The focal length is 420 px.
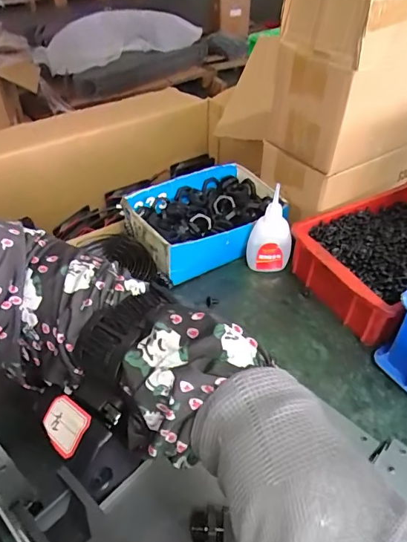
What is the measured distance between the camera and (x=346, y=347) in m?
0.39

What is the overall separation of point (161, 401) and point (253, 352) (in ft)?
0.16

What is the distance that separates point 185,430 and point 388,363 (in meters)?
0.24

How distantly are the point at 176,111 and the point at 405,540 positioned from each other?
31.15 inches

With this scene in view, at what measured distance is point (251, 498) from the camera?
0.14 m

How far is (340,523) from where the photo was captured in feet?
0.43

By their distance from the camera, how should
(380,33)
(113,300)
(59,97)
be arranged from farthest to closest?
(59,97) > (380,33) > (113,300)

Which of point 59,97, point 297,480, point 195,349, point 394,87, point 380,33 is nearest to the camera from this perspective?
point 297,480

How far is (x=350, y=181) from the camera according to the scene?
449 millimetres

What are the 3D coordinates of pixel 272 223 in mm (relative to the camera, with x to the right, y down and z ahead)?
(69, -47, 415)

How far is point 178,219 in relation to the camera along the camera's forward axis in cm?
47.1

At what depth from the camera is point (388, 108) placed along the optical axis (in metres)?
0.42

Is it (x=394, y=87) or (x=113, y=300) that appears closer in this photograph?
(x=113, y=300)

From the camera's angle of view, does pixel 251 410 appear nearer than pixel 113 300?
Yes

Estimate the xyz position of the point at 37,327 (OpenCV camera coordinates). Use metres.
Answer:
(-0.098, 0.034, 0.250)

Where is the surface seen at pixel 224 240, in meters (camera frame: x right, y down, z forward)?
(0.022, -0.031, 0.427)

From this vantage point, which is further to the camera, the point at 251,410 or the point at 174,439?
the point at 174,439

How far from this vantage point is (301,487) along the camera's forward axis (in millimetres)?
137

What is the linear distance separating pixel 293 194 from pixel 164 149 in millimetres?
472

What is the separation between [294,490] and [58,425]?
0.473 ft

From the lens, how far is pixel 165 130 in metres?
0.84

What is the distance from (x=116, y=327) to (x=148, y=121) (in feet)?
2.26

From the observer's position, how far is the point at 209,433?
0.17 metres
